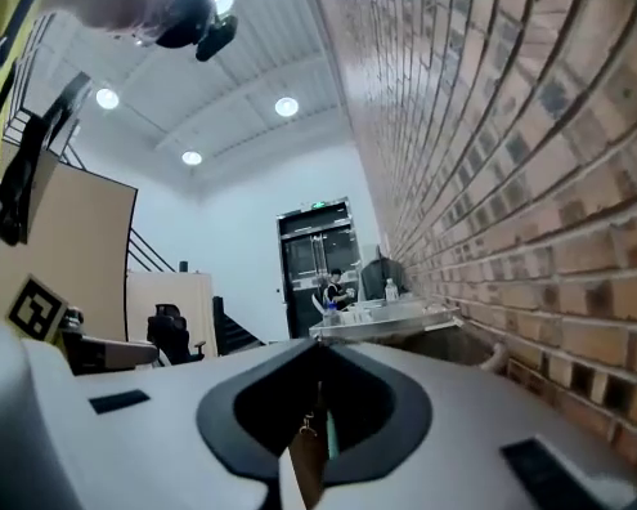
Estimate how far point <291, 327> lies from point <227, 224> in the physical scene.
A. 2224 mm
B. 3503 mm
B
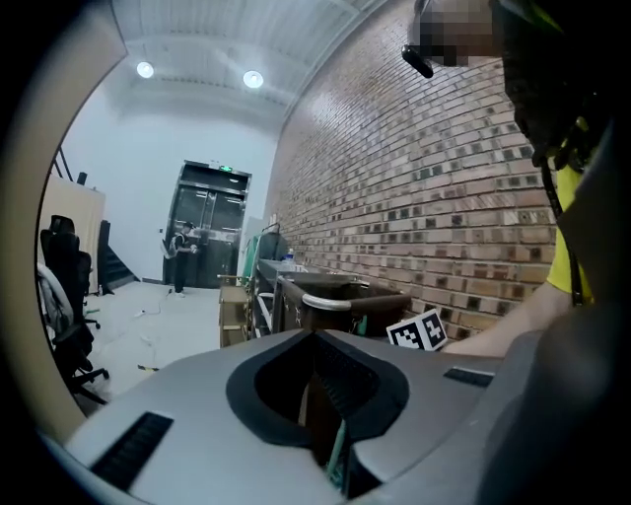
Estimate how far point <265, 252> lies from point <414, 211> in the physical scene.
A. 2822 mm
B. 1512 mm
B
